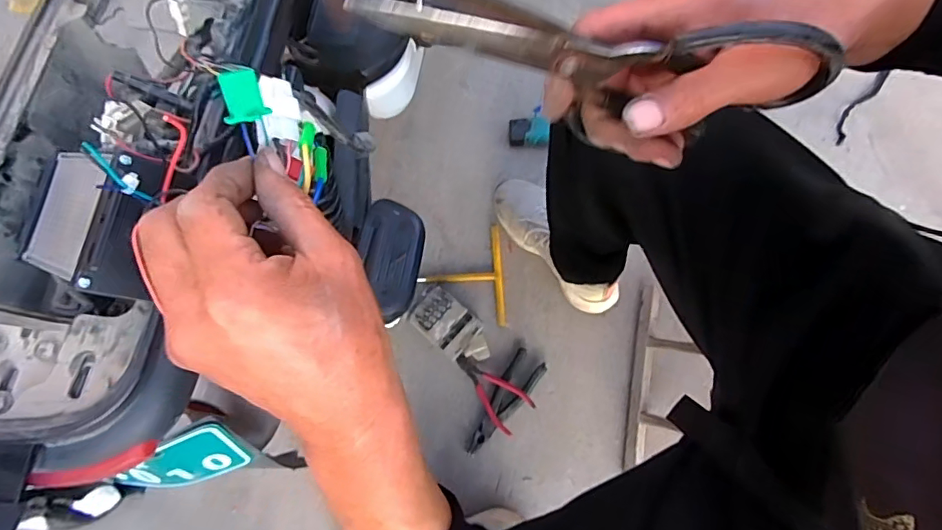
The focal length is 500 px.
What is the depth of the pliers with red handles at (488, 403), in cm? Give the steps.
Edge pixels: (457, 356), (511, 435)
Actual span across the view ≈ 15.8 cm
Span in the image = sqrt((511 - 457)^2 + (435 - 356)^2) = 96 px
Depth = focal length * actual span / span in the image = 500 * 15.8 / 96 = 82.3 cm
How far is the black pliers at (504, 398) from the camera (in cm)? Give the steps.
Edge pixels: (527, 352), (465, 443)
Actual span across the view ≈ 18.0 cm
Span in the image = sqrt((527 - 465)^2 + (443 - 352)^2) = 110 px
Depth = focal length * actual span / span in the image = 500 * 18.0 / 110 = 81.8 cm
